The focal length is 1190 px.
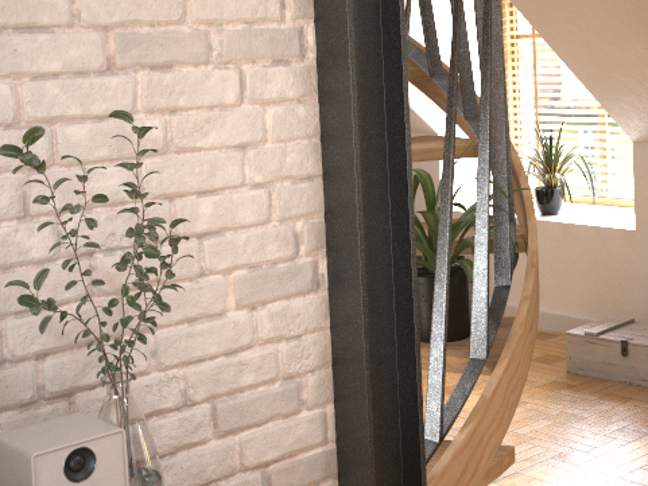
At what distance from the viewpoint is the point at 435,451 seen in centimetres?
275

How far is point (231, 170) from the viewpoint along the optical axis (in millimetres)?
2088

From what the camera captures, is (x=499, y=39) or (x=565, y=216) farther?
(x=565, y=216)

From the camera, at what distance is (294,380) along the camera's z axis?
2222 millimetres

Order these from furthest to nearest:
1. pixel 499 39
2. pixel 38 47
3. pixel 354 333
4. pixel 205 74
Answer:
1. pixel 499 39
2. pixel 354 333
3. pixel 205 74
4. pixel 38 47

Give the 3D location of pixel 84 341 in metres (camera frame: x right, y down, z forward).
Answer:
(-0.37, 0.15, 1.95)

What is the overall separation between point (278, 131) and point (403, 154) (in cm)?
24

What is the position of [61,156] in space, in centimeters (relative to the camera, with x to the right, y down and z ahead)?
(-40, -14, 189)

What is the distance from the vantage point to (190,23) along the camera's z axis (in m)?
2.01

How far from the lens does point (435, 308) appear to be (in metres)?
2.72

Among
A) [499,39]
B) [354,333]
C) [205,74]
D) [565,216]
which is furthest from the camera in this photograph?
[565,216]

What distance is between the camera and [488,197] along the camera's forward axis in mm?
2856

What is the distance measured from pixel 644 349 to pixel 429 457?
3.07 m

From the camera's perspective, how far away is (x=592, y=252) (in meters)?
6.36

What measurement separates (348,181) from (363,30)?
11.2 inches

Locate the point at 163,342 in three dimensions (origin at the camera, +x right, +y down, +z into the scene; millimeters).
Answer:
(-263, 162, 2041)

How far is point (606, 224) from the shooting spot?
6.34 meters

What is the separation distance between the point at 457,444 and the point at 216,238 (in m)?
0.89

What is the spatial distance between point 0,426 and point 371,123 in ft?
2.70

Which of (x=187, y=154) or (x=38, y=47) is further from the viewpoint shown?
(x=187, y=154)

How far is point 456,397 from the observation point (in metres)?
2.80

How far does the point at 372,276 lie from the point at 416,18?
493 centimetres

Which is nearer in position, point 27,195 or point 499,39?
point 27,195
